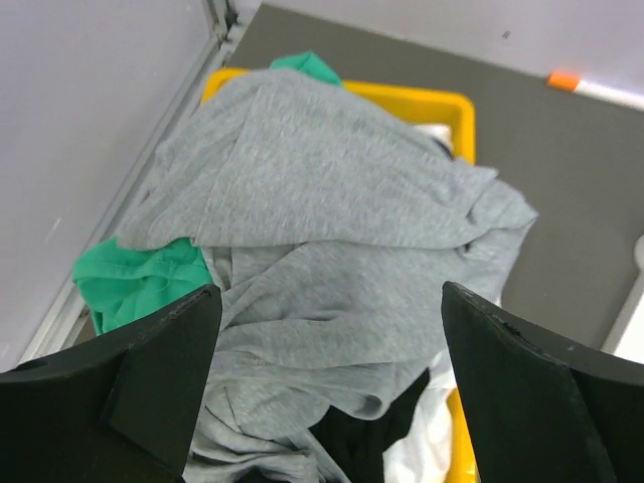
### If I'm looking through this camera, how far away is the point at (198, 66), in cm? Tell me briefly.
The point at (198, 66) appears at a camera distance of 49.5 cm.

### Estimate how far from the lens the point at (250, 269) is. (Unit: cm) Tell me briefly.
In camera coordinates, the point at (250, 269) has a depth of 23.3 cm.

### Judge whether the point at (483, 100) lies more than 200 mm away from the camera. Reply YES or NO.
YES

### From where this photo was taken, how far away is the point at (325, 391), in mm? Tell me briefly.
The point at (325, 391) appears at a camera distance of 229 mm.

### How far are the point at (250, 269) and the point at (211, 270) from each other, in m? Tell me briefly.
A string stretched from the point at (250, 269) to the point at (211, 270) would measure 0.022 m.

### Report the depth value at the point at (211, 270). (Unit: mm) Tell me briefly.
The camera sees the point at (211, 270) at a depth of 230 mm.

